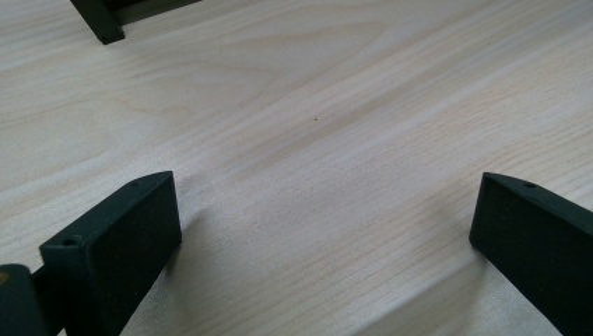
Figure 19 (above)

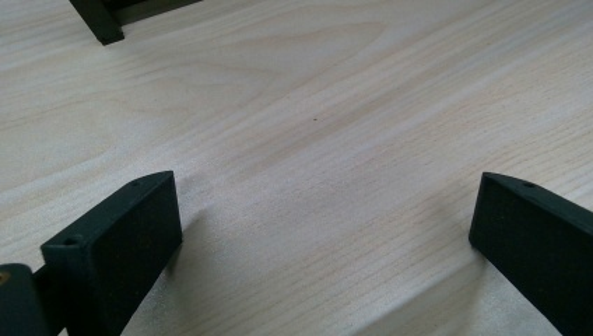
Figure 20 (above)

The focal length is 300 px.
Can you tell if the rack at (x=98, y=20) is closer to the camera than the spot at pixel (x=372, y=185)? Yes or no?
no
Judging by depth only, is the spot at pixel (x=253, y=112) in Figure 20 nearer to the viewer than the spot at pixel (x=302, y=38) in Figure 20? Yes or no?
yes
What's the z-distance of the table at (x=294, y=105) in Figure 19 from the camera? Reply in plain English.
0.172 meters from the camera.
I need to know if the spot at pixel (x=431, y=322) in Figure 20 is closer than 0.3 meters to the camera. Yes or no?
yes
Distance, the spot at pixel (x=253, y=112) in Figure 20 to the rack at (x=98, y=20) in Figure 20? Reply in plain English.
I'd say 0.116 meters.
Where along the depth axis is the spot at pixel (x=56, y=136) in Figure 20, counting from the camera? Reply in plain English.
About 0.166 meters.
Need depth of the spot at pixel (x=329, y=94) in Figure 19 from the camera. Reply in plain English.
That's 0.176 meters.
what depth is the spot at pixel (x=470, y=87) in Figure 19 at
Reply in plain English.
The spot at pixel (x=470, y=87) in Figure 19 sits about 0.179 meters away.
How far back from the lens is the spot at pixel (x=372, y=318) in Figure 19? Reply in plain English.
Depth: 0.121 meters.
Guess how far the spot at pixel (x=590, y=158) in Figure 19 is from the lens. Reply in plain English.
I'd estimate 0.155 meters.
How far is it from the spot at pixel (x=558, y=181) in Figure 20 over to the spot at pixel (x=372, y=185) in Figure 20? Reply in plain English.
Roughly 0.093 meters.
